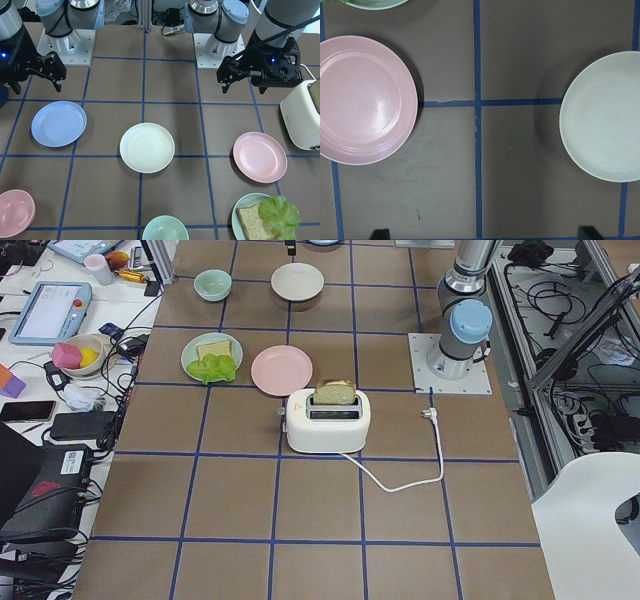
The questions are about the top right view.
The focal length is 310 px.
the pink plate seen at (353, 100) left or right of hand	left
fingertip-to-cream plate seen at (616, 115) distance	40 centimetres
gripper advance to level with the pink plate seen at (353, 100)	34 centimetres
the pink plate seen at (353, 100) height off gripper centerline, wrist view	up by 6 centimetres
